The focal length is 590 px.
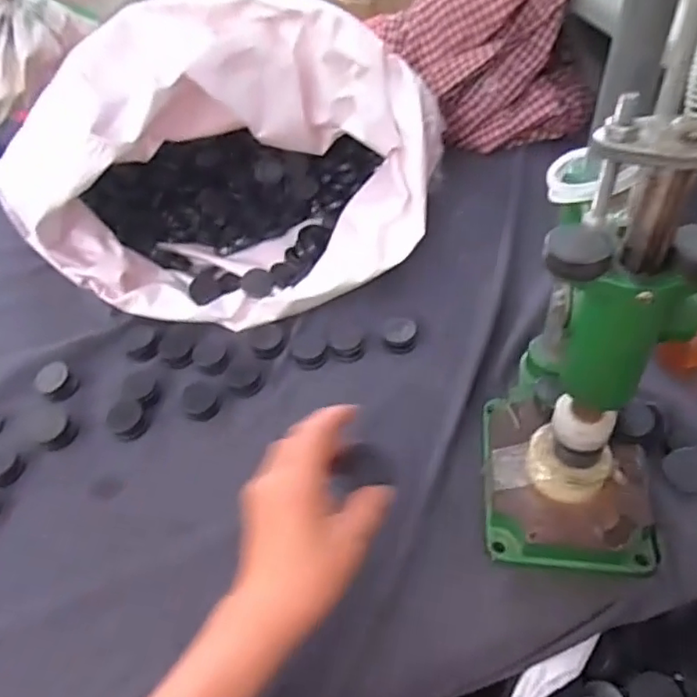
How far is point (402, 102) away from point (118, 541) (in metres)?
0.463

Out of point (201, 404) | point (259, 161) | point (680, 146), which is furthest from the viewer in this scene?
point (259, 161)

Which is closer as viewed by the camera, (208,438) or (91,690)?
(91,690)

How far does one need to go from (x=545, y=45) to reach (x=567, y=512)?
0.597m

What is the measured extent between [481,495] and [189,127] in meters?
0.451

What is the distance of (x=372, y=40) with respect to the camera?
0.535 metres

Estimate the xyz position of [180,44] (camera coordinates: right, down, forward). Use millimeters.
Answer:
(-158, -284, 555)

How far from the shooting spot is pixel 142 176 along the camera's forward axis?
28.74 inches

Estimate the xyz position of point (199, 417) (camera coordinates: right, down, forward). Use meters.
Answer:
(-0.136, 0.063, 0.540)

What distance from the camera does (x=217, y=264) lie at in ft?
2.147

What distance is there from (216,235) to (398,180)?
22.3 cm

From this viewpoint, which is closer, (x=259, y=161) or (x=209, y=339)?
(x=209, y=339)

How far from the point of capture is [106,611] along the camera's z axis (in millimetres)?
422

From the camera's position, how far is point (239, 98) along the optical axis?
0.565 meters

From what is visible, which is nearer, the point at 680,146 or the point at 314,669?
the point at 680,146

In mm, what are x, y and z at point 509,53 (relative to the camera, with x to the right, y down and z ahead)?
(203, -372, 747)

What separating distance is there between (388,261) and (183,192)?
29.7 centimetres

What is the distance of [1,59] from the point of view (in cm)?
97.5

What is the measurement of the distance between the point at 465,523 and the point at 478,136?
0.565m

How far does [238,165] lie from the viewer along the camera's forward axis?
74.1cm

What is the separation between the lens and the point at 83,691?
39.4 centimetres

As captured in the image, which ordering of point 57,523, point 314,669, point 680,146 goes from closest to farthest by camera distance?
point 680,146 → point 314,669 → point 57,523

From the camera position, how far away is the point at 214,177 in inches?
28.84
